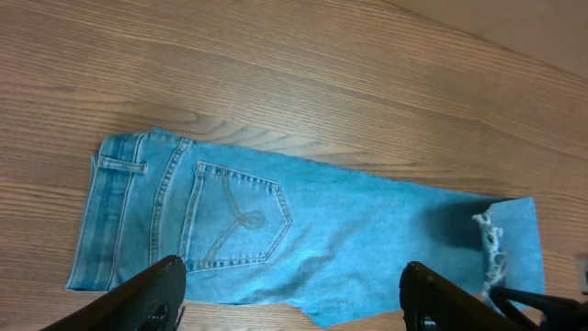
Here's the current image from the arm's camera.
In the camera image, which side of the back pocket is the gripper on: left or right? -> Right.
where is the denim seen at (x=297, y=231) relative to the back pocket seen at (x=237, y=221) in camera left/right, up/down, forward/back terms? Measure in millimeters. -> 84 millimeters to the right, 20 millimeters down, 25 millimeters forward.
